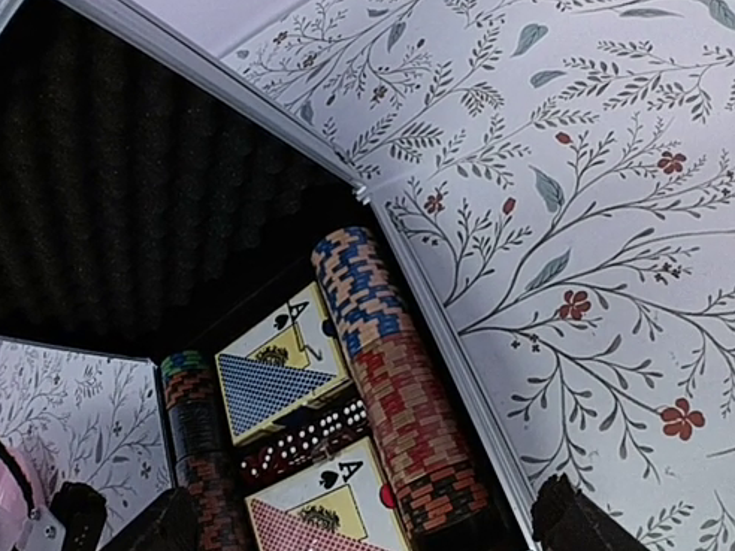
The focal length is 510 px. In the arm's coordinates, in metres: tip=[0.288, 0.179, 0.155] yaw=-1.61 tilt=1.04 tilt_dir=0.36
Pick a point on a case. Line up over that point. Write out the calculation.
Case: pixel (106, 197)
Where the gripper would land: (528, 496)
Offset right in the picture ≈ -0.142 m
Offset up in the picture ≈ 0.132 m
Picture right, in the arm's axes = (cos(yaw), sin(yaw)) = (cos(-1.61), sin(-1.61)) = (-0.039, -0.999)
Picture up, in the arm's axes = (-sin(yaw), cos(yaw)) = (0.999, -0.039)
Move = offset right · picture right + offset up · picture up = -0.142 · (-0.039, -0.999) + 0.132 · (0.999, -0.039) = (0.137, 0.137) m
Goal = tip + move = (0.288, 0.179) + (0.137, 0.137) = (0.425, 0.316) m
Distance to move = √(0.137² + 0.137²) = 0.194 m
Lined up before moving (within 0.02 m)? 0.194 ≥ 0.02, so no
